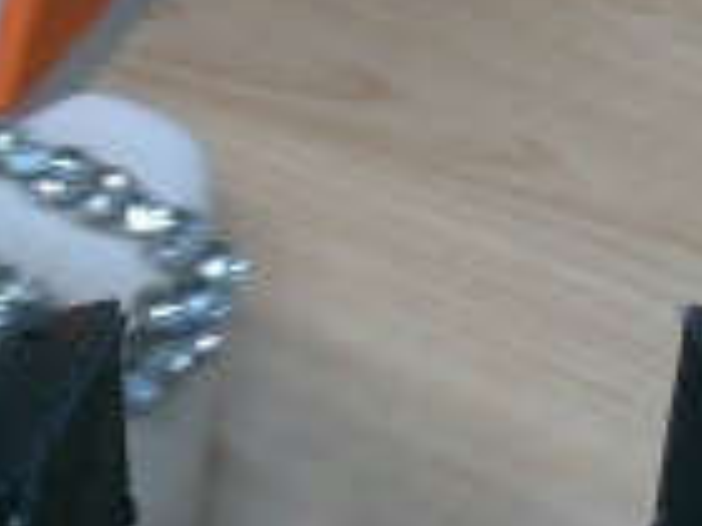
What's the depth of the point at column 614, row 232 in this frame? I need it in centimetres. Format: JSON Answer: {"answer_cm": 21.9}
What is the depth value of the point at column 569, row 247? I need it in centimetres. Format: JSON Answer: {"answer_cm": 21.5}
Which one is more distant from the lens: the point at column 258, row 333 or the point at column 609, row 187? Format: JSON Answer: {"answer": "point at column 609, row 187"}
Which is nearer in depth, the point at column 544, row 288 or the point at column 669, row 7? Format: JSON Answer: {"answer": "point at column 544, row 288"}
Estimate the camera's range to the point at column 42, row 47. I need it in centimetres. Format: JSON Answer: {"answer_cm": 19.7}
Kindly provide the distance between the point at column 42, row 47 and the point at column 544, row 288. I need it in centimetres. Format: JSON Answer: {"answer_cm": 10.2}
